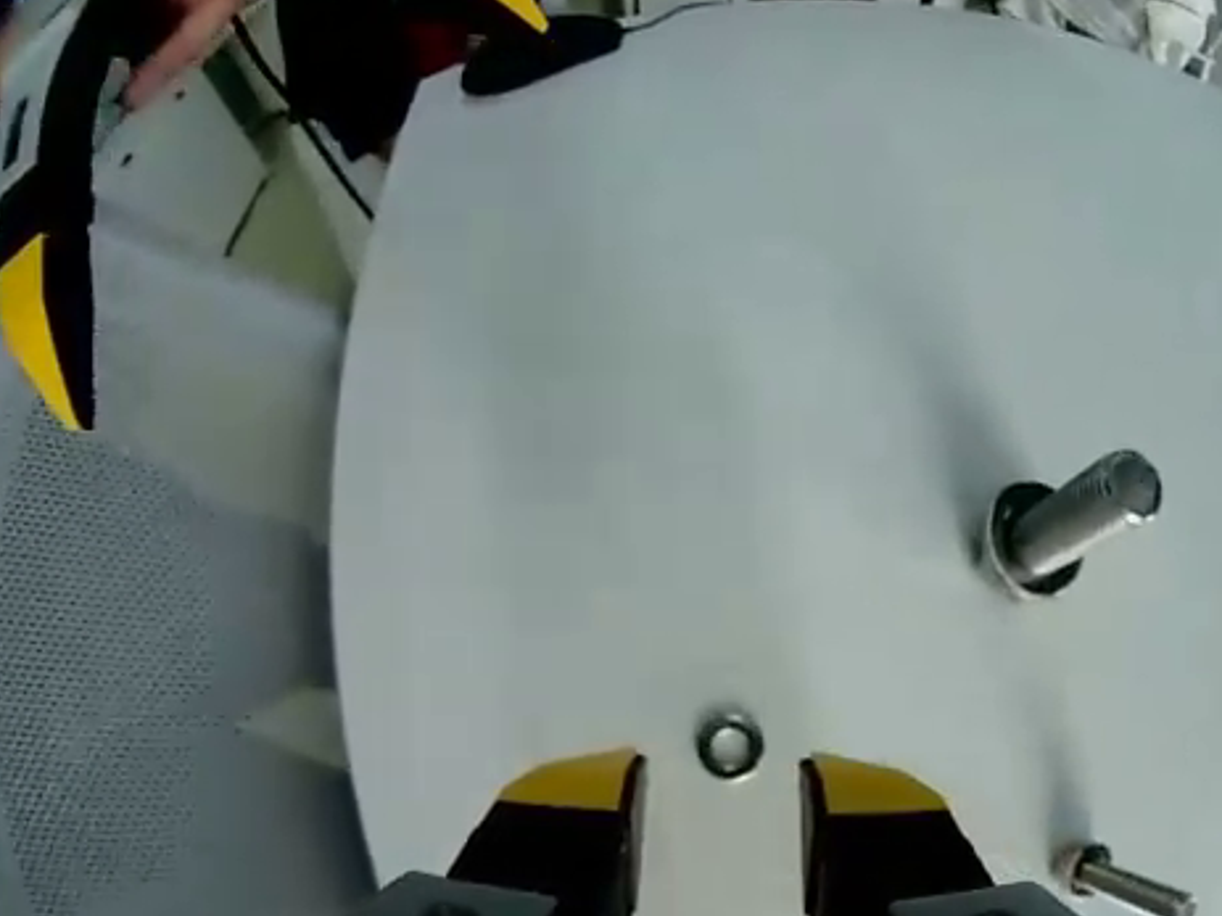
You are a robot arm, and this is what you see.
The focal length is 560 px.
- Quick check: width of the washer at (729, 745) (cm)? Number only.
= 1.9
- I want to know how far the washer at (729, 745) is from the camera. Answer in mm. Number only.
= 148
